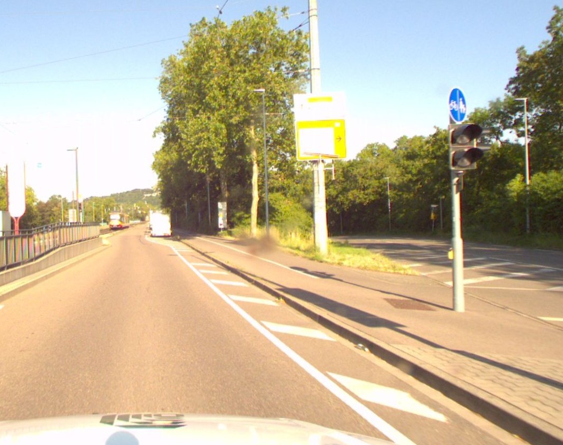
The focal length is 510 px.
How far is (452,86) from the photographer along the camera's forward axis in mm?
9390

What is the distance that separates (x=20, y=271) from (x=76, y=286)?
5.38 feet

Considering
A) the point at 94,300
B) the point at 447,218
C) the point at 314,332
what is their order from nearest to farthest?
the point at 314,332, the point at 94,300, the point at 447,218

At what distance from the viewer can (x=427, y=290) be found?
1247cm

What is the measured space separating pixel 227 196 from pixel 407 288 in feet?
114

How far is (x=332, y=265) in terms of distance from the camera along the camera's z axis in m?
18.4

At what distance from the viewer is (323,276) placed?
15.0 m

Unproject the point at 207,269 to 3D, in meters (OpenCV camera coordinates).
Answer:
(-2.60, 1.55, 17.31)

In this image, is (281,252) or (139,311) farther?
(281,252)

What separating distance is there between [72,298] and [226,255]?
1263 cm

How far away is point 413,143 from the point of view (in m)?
73.0

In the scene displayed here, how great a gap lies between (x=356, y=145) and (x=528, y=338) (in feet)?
49.8

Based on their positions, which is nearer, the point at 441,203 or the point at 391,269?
the point at 391,269

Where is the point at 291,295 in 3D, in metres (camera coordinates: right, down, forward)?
(0.06, 1.39, 10.35)

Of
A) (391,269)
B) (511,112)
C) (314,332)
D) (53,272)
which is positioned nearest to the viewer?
(314,332)

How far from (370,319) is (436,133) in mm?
52263

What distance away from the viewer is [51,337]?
254 inches

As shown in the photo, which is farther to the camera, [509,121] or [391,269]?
[509,121]

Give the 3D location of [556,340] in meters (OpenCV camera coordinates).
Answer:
(3.19, 1.43, 7.58)

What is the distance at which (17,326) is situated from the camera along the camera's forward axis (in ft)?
22.7

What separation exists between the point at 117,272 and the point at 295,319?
8658 millimetres

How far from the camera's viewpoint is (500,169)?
6026 cm

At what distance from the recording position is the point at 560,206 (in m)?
32.2
